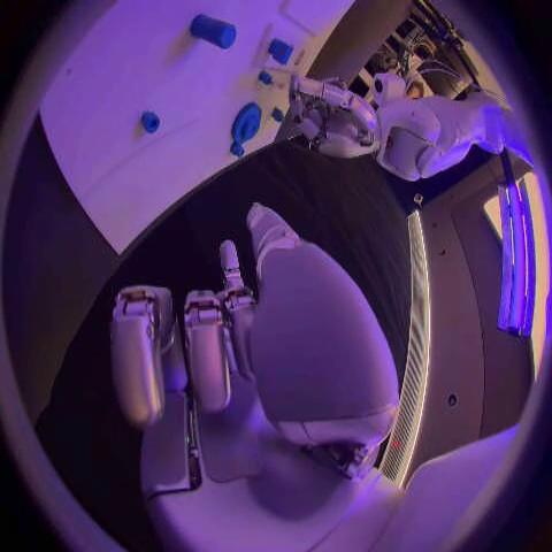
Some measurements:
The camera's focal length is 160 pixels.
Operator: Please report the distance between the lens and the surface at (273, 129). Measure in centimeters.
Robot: approx. 30.6 centimeters
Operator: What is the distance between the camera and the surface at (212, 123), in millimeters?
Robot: approx. 159 millimeters
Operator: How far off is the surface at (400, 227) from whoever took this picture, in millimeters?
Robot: approx. 1532 millimeters
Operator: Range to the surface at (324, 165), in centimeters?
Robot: approx. 108.4 centimeters
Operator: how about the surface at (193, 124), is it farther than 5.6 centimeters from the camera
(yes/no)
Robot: yes
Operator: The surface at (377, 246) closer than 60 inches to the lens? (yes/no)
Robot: yes
